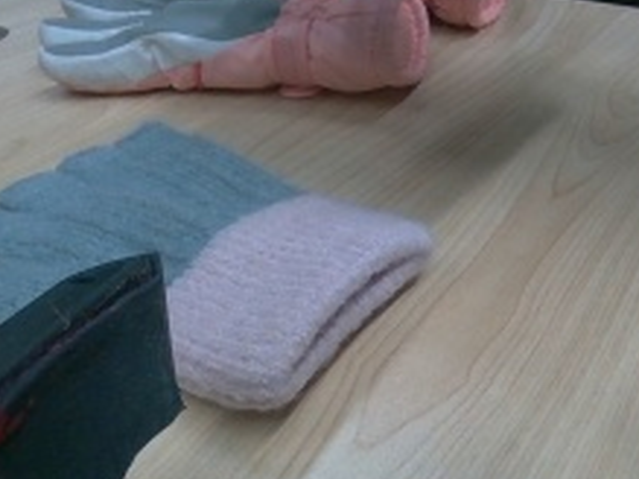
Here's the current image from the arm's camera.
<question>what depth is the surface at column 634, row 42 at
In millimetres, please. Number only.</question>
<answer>347</answer>
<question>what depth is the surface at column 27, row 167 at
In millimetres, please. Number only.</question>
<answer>288</answer>
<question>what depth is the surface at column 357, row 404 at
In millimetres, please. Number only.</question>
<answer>162</answer>
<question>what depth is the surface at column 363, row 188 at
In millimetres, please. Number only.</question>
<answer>247</answer>
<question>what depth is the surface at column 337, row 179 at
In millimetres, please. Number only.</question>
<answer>254</answer>
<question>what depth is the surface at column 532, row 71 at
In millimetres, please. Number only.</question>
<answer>325</answer>
